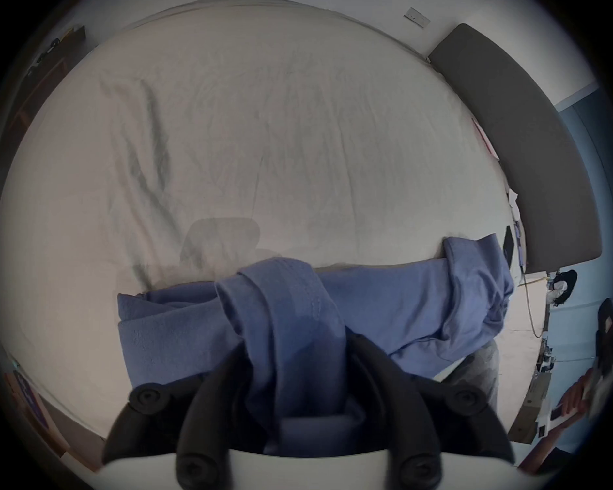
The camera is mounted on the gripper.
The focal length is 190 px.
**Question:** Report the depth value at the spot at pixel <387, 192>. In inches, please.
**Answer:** 6.9

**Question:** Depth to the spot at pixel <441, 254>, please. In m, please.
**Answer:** 0.191

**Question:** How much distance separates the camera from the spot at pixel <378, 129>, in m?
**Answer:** 0.197

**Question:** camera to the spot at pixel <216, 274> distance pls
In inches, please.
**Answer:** 4.6

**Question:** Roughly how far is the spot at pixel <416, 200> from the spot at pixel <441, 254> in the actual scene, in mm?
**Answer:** 75

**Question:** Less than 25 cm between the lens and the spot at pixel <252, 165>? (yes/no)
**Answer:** yes

